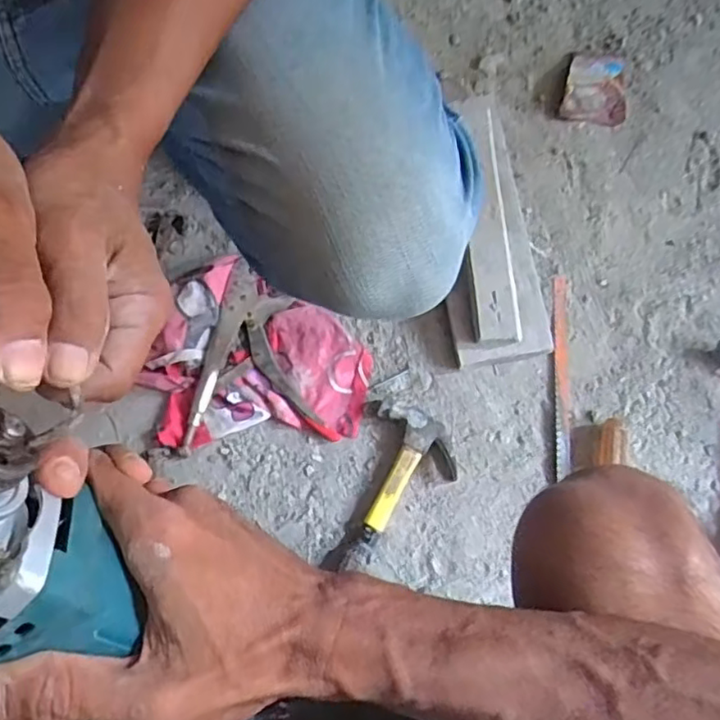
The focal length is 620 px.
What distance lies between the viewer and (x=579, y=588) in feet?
0.934

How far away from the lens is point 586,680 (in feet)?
0.782

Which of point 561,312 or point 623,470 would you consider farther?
point 561,312

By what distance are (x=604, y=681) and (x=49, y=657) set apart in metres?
0.204

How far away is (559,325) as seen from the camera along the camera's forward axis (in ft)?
2.140

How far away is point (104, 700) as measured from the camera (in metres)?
0.215

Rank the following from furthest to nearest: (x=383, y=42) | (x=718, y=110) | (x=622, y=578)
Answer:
1. (x=718, y=110)
2. (x=383, y=42)
3. (x=622, y=578)

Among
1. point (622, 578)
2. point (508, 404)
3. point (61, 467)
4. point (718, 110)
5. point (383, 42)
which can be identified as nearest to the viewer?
point (61, 467)

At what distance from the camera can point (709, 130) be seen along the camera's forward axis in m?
0.716

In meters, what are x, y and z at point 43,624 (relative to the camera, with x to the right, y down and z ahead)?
(-0.109, 0.091, 0.213)

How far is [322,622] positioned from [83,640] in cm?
8.9

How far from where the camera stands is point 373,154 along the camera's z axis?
313 mm

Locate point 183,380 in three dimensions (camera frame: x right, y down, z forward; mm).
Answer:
(-184, 22, 648)

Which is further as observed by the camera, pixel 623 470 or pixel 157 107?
pixel 623 470

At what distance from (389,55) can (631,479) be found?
26.8 centimetres

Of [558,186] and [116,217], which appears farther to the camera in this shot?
[558,186]

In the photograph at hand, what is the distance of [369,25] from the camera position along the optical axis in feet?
1.190

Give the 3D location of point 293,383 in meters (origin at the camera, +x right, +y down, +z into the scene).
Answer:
(-0.068, 0.024, 0.643)

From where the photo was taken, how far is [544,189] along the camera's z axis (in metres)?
0.693

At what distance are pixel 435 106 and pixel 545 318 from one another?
334mm

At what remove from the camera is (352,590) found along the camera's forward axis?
27.0cm

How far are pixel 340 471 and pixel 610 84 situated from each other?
21.47 inches

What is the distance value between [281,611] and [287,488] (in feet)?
1.228
